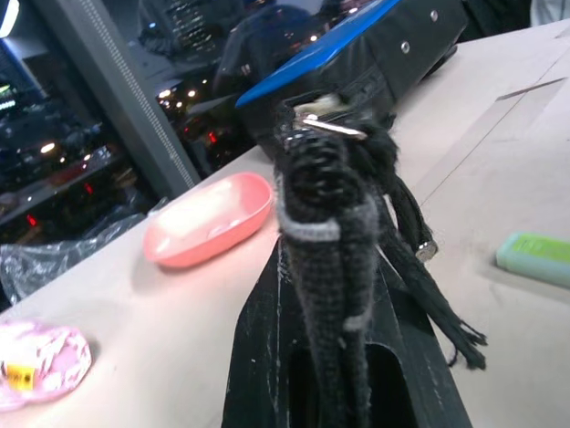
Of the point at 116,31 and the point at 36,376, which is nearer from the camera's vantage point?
the point at 36,376

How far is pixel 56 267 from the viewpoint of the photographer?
754mm

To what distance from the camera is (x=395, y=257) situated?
2.89 inches

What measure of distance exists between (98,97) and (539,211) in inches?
30.82

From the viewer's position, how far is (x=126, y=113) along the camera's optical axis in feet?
2.416

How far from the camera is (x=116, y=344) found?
0.309 meters

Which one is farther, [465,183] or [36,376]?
[465,183]

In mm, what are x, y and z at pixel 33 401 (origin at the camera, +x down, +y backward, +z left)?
(130, -246, 175)

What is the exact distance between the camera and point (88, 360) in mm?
268

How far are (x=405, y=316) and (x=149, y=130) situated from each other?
0.791 meters

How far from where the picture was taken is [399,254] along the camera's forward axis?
7.4 centimetres

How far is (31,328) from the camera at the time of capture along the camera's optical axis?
0.942 feet

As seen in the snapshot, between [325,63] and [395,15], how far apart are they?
0.145 meters

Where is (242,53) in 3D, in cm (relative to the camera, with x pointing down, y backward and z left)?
(-46.4, -103.8, 12.3)

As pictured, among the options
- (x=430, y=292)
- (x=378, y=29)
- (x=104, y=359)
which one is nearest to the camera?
(x=430, y=292)

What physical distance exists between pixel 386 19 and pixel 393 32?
0.018 metres

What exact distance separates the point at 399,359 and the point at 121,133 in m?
0.843

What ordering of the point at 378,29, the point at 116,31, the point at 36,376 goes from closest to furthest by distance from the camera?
the point at 36,376, the point at 378,29, the point at 116,31

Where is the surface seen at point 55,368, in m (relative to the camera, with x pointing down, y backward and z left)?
(0.108, -0.249, 0.161)

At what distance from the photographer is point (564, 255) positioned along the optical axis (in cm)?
18.6

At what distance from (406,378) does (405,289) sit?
0.059ft

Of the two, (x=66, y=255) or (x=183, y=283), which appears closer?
(x=183, y=283)

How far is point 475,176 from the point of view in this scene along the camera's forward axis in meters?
0.308
